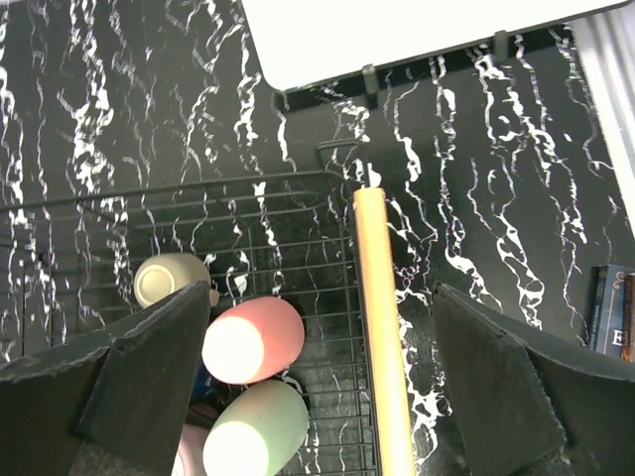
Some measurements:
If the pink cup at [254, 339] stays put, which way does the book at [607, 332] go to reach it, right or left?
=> left
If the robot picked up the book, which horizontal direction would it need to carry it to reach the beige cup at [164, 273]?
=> left
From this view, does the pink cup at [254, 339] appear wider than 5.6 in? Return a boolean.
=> false
